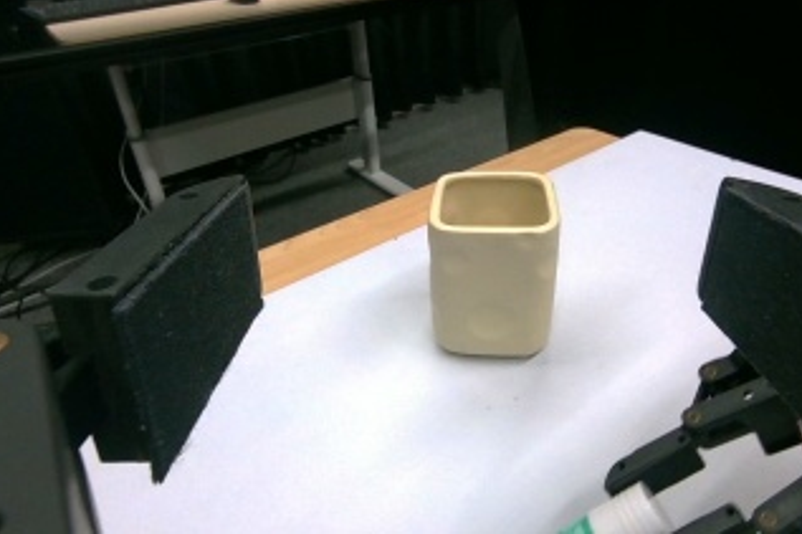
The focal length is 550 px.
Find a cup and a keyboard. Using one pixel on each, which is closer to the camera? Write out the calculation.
Cup: pixel (476, 292), depth: about 35.1 cm
Keyboard: pixel (54, 11), depth: about 120.7 cm
Depths: 35.1 < 120.7
Closer: cup
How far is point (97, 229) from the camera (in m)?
1.65
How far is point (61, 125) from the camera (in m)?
1.49
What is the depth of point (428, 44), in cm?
270.4
